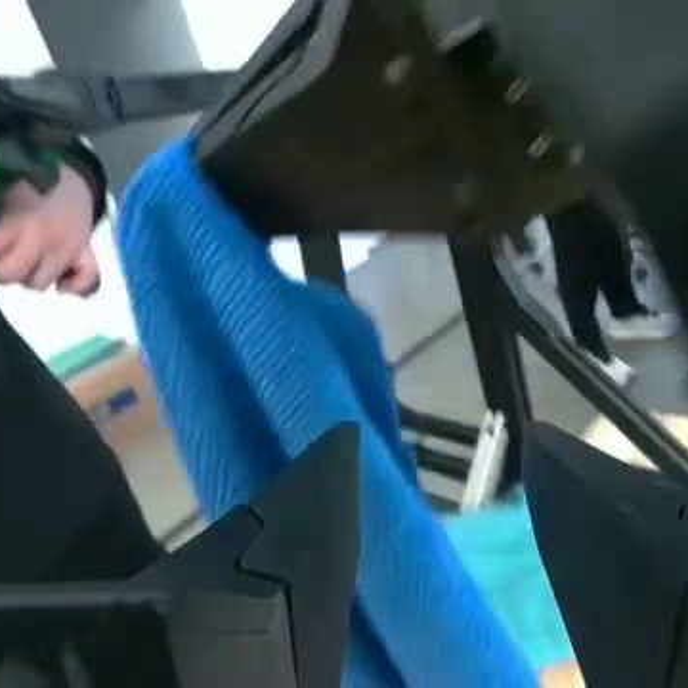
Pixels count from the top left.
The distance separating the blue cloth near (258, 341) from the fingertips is 4.5 centimeters.
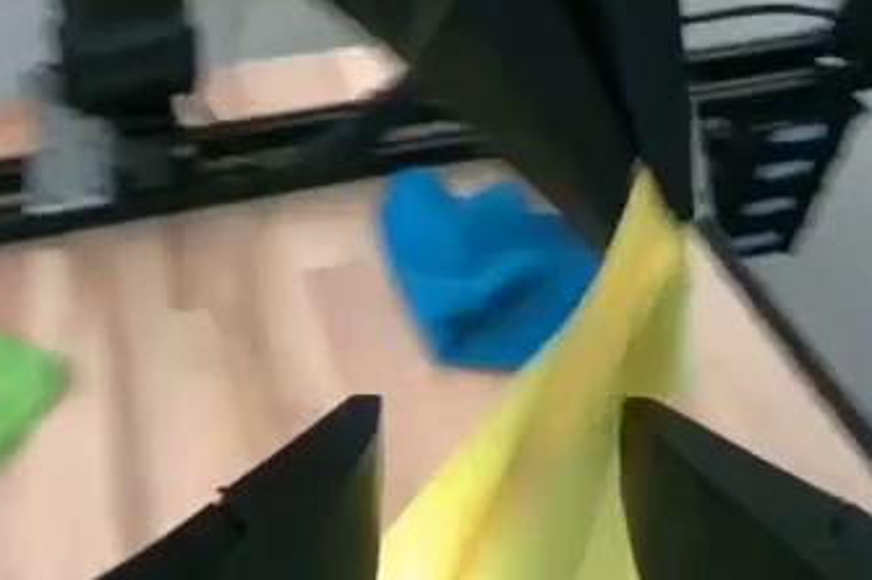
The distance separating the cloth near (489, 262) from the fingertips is 43.9 centimeters.
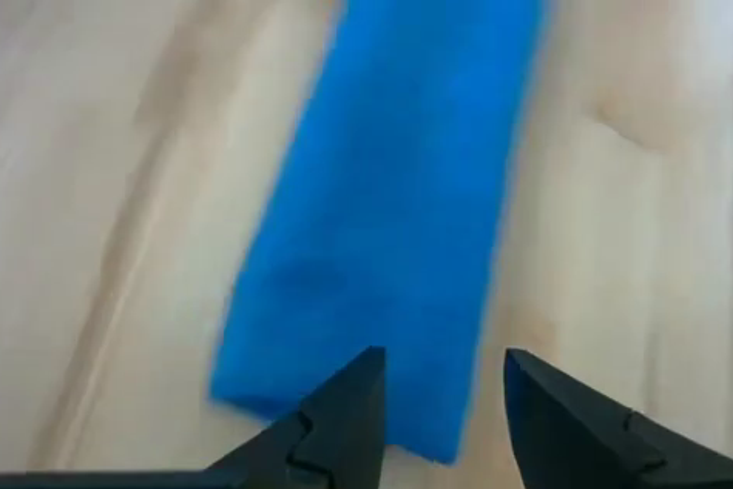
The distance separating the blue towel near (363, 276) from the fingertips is 4.6 centimeters.
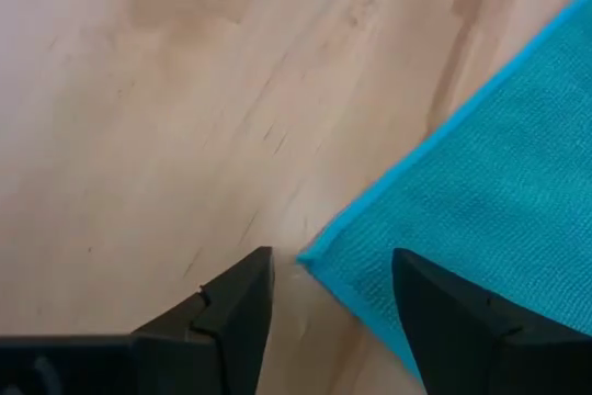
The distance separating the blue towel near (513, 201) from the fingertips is 5.7 centimeters.
